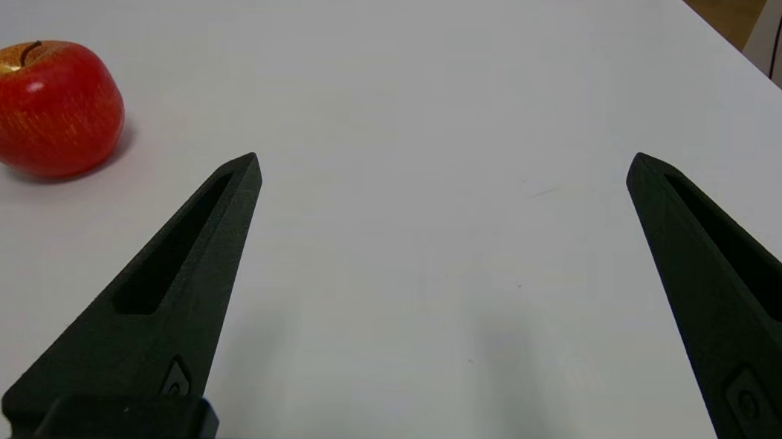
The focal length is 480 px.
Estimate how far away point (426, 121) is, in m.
0.316
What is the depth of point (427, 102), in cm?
33.3
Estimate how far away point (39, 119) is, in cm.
25.3
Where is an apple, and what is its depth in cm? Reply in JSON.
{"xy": [41, 109], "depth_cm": 25.2}
